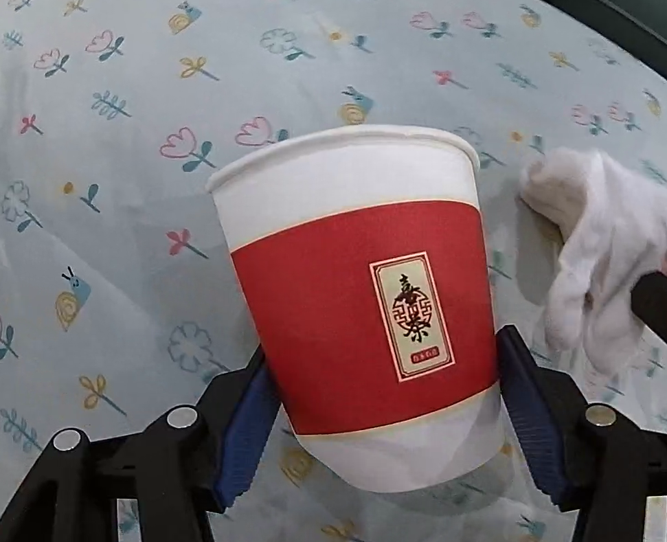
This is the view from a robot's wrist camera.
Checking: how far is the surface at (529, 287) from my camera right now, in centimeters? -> about 15.7 centimeters
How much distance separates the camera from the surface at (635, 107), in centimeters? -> about 19.2 centimeters
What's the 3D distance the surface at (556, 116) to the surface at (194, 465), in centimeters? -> about 21.0 centimeters
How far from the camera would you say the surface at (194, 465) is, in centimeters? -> about 7.3 centimeters
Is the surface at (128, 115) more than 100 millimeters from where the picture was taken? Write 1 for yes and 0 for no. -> 1
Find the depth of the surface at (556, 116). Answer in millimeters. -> about 181 millimeters
